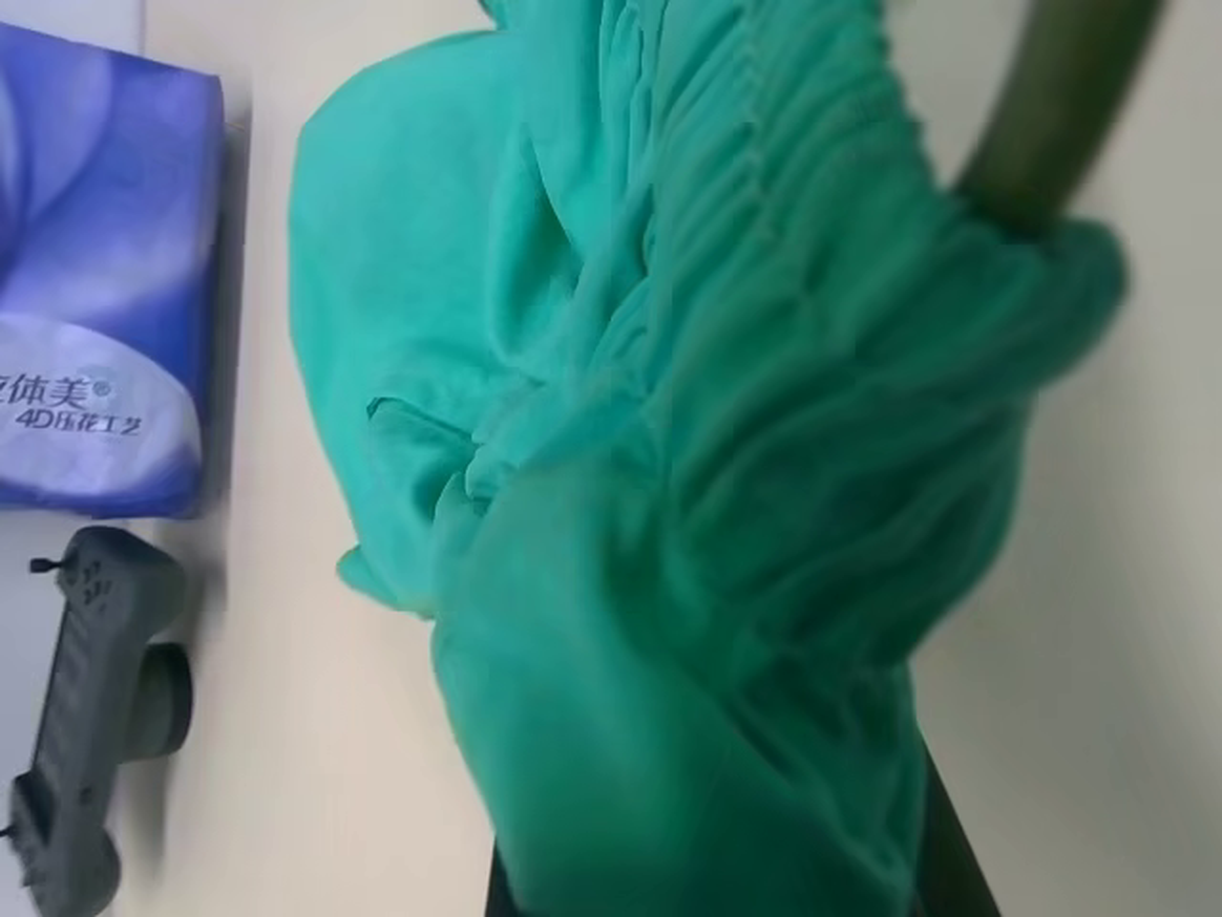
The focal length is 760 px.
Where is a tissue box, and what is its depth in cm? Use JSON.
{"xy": [111, 138], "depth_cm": 37.6}
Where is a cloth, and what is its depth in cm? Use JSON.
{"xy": [673, 371], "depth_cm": 9.3}
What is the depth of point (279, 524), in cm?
35.7
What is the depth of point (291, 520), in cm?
34.9
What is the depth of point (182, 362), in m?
0.384
